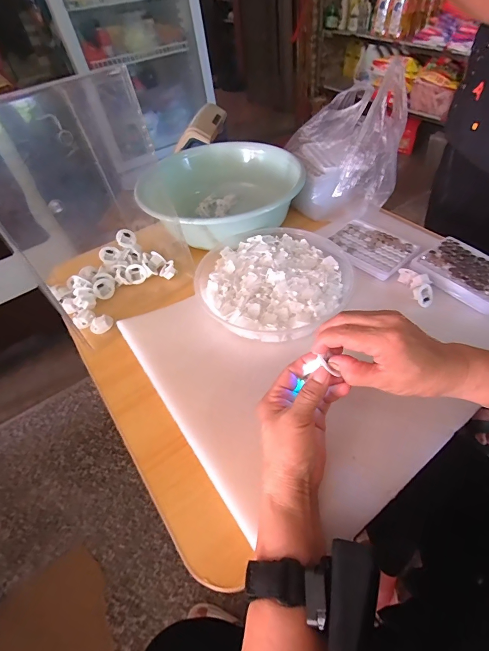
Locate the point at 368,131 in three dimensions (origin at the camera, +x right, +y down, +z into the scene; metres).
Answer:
(0.193, -0.300, 0.509)

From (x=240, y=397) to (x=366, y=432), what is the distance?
146 millimetres

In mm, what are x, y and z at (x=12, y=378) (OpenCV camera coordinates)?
(-884, 201, 1388)

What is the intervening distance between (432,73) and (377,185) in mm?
2065

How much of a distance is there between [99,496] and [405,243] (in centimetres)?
108.8

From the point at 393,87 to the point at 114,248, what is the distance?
20.85 inches

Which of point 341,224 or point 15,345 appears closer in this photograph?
point 341,224

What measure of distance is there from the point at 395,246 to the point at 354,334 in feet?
1.04

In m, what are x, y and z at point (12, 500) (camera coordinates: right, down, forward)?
(-0.688, 0.522, 1.095)

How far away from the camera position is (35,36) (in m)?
1.68

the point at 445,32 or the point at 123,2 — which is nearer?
the point at 123,2

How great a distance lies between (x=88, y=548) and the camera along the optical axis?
3.253ft

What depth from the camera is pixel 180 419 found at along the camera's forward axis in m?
0.39

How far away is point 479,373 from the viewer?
0.29 meters

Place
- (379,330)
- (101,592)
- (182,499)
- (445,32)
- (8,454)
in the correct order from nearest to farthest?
(379,330)
(182,499)
(101,592)
(8,454)
(445,32)

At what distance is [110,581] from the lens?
94.1 cm

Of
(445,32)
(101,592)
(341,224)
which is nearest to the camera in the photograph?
(341,224)

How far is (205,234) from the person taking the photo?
570 millimetres

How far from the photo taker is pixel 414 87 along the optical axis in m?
2.01

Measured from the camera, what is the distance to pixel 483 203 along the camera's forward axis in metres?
0.56

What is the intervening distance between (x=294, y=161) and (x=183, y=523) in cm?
61.3

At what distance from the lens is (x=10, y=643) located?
0.89 meters

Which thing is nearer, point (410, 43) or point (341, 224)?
point (341, 224)
